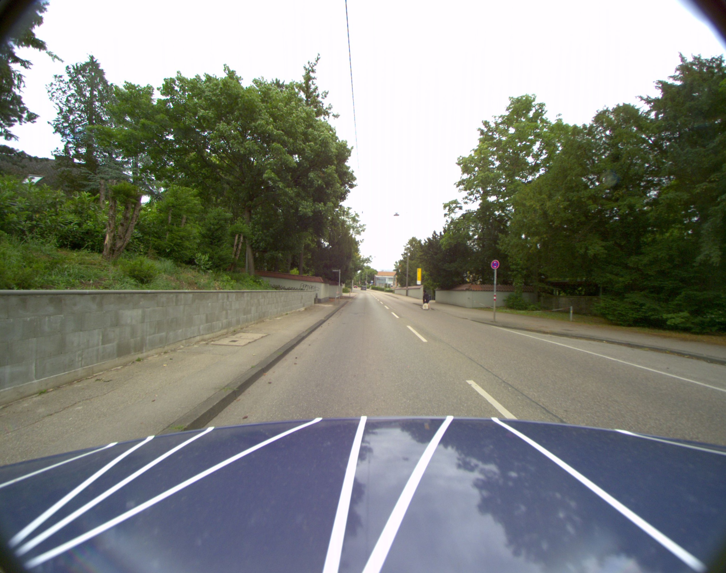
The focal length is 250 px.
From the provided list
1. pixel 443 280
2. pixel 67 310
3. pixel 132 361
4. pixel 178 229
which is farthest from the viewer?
pixel 443 280

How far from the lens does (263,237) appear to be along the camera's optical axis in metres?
16.2

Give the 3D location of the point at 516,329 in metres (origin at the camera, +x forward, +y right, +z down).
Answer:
(10.65, 6.37, 1.66)

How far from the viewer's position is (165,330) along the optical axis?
16.5 feet

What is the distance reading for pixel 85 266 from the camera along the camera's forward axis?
623 cm

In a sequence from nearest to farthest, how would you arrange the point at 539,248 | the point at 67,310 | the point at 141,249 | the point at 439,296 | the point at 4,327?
1. the point at 4,327
2. the point at 67,310
3. the point at 141,249
4. the point at 539,248
5. the point at 439,296

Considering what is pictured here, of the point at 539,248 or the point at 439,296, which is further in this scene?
the point at 439,296

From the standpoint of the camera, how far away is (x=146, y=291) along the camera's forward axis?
19.5ft

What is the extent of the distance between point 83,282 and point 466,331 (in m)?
10.7

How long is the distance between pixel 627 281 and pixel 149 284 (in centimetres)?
1733

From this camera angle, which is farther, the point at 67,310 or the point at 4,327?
the point at 67,310

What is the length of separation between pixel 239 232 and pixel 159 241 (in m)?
4.34

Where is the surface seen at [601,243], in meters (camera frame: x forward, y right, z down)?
(12.22, 11.36, -2.18)

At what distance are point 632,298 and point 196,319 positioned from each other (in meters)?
15.8

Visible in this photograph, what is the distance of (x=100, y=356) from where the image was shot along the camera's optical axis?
3.80 m

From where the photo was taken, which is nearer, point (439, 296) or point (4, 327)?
point (4, 327)

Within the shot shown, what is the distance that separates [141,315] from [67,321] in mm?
1089

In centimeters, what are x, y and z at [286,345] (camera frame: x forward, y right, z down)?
(673, -207, 149)

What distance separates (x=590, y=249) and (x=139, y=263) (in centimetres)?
1656

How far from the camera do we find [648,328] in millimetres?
10774

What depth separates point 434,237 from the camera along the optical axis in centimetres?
2589

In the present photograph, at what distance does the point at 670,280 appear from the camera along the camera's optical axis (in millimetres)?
10035

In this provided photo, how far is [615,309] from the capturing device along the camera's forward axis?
36.8ft
